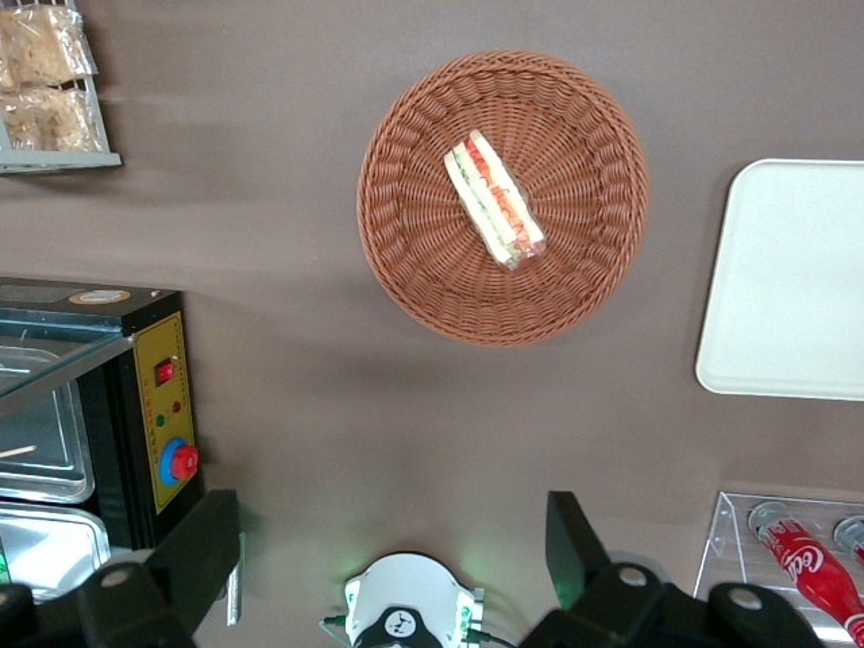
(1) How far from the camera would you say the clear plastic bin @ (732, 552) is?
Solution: 0.693 m
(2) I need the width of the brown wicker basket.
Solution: 0.289 m
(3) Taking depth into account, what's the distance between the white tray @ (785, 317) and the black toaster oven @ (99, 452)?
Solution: 0.787 m
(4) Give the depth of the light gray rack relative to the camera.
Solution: 0.486 m
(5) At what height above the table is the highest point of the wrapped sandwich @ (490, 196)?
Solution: 0.129 m
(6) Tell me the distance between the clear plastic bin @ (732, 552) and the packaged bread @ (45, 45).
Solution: 1.003 m
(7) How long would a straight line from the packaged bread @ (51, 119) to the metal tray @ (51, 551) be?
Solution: 0.508 m
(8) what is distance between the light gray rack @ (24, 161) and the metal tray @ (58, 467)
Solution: 0.354 m
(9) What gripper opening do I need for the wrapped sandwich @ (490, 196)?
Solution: 0.052 m
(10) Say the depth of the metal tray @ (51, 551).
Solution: 0.641 m
